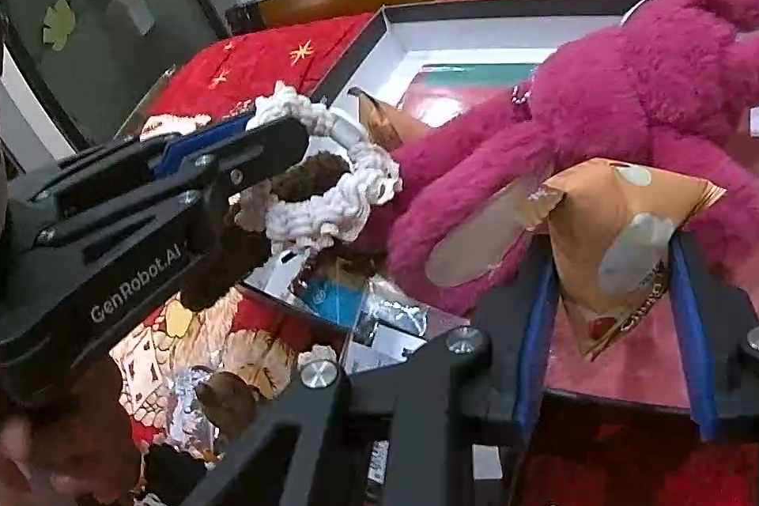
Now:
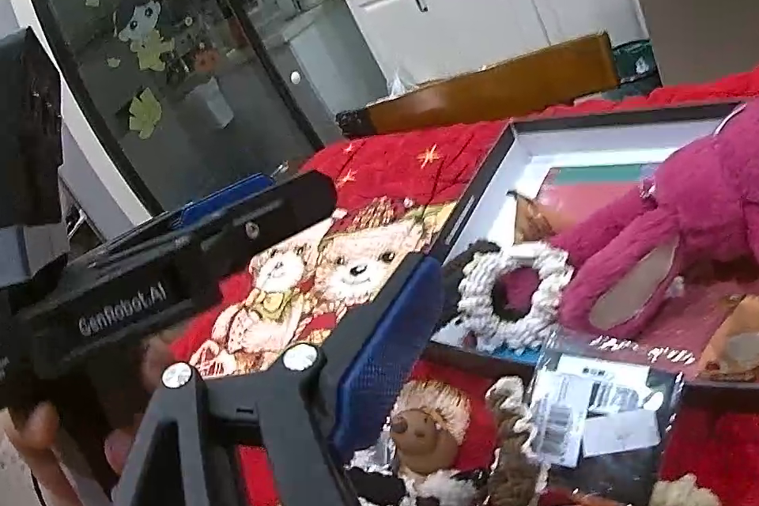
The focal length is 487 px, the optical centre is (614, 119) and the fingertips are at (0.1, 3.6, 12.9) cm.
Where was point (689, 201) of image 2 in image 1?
[572, 112]
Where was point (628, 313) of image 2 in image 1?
[479, 268]
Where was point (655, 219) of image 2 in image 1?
[522, 135]
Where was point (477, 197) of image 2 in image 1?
[330, 98]
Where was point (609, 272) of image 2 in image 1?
[450, 207]
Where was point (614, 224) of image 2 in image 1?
[470, 139]
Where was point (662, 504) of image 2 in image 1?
out of view
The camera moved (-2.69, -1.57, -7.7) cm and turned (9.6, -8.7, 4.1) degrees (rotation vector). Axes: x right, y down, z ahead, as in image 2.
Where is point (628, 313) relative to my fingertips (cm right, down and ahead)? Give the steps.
Match in image 1: (479, 268)
Lens distortion: too large to triangulate
Depth ≈ 24.0 cm
Right of the camera ≈ 0.7 cm
Down from the camera ≈ 10.1 cm
From the fingertips = (right, down, depth) − fingertips = (0.7, 10.1, 24.0) − (0.1, 3.6, 12.9) = (0.6, 6.5, 11.1) cm
Would the fingertips close on that exact spot? no
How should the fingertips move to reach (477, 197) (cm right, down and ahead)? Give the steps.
Match in image 1: (330, 98)
Lens distortion: too large to triangulate
Depth ≈ 36.5 cm
Right of the camera ≈ -10.7 cm
Down from the camera ≈ 6.0 cm
From the fingertips = (right, down, depth) − fingertips = (-10.7, 6.0, 36.5) − (0.1, 3.6, 12.9) = (-10.8, 2.4, 23.6) cm
Would the fingertips close on that exact spot? no
